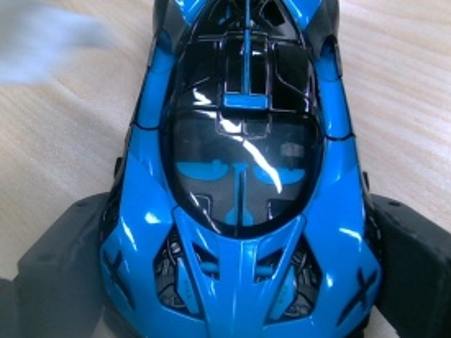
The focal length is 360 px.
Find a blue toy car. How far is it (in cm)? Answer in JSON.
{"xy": [241, 266], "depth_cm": 7.1}
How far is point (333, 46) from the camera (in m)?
0.098
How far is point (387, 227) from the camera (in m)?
0.075
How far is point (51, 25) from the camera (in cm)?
16.2
